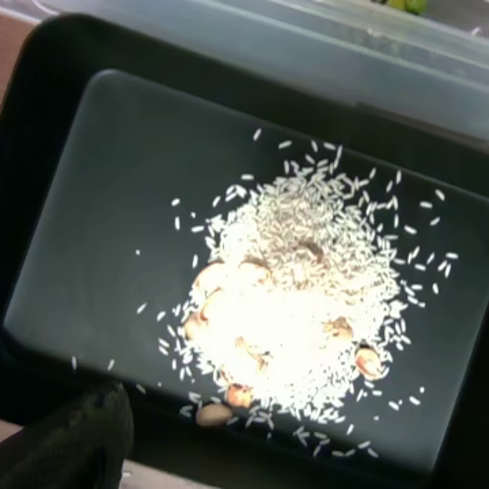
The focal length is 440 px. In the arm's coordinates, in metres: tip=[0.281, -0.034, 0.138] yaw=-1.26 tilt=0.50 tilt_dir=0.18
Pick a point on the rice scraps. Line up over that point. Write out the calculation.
Rice scraps: at (296, 299)
Spot straight below the gripper: (291, 318)
Offset right in the picture ≈ 0.002 m
Offset up in the picture ≈ 0.011 m
Picture right, in the arm's axes = (cos(yaw), sin(yaw)) = (cos(-1.26), sin(-1.26)) = (0.306, -0.952)
Picture up, in the arm's axes = (-sin(yaw), cos(yaw)) = (0.952, 0.306)
Move = offset right × picture right + offset up × picture up = 0.002 × (0.306, -0.952) + 0.011 × (0.952, 0.306) = (0.011, 0.001) m
Goal = tip + move = (0.281, -0.034) + (0.011, 0.001) = (0.292, -0.033) m
Length of the move = √(0.011² + 0.001²) = 0.011 m
Already lined up (within 0.02 m)? 0.011 < 0.02, so yes
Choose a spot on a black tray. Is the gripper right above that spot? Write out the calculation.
Black tray: at (23, 177)
Spot straight below the gripper: (291, 318)
Offset right in the picture ≈ -0.135 m
Offset up in the picture ≈ 0.072 m
Picture right, in the arm's axes = (cos(yaw), sin(yaw)) = (cos(-1.26), sin(-1.26)) = (0.306, -0.952)
Picture up, in the arm's axes = (-sin(yaw), cos(yaw)) = (0.952, 0.306)
Move = offset right × picture right + offset up × picture up = -0.135 × (0.306, -0.952) + 0.072 × (0.952, 0.306) = (0.027, 0.151) m
Goal = tip + move = (0.281, -0.034) + (0.027, 0.151) = (0.308, 0.117) m
Length of the move = √(0.027² + 0.151²) = 0.153 m
Lined up (within 0.02 m)? 0.153 ≥ 0.02, so no
